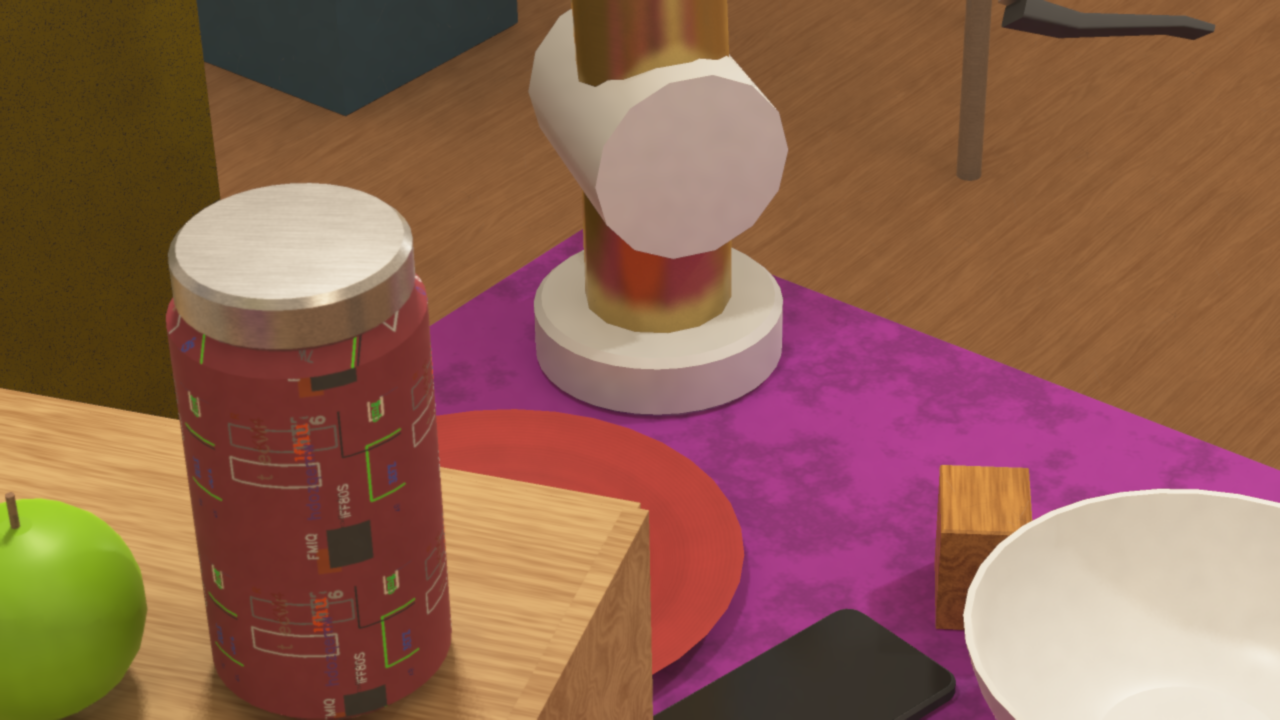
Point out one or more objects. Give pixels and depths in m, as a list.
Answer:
- jar (311, 448): 0.639 m

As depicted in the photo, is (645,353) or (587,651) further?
(645,353)

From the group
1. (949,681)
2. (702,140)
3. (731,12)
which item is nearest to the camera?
(949,681)

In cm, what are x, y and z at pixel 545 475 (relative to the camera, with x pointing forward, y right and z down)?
(125.1, -4.6, 5.6)

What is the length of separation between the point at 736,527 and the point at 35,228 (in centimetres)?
60.5

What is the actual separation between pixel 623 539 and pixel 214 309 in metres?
0.178

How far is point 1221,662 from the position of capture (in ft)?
3.687

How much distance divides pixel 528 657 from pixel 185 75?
1020mm

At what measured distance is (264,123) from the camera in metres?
3.042

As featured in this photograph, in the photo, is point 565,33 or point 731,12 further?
point 731,12

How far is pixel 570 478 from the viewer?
1.248 m

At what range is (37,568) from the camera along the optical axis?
667mm

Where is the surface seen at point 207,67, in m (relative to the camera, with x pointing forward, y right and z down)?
(3.166, -0.528, -0.357)

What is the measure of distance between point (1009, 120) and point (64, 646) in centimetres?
244.4

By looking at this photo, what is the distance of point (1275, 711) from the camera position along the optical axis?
3.612 feet

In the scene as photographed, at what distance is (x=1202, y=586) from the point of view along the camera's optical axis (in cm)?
113.4

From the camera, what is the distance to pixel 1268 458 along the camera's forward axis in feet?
8.017

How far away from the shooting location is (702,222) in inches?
49.41
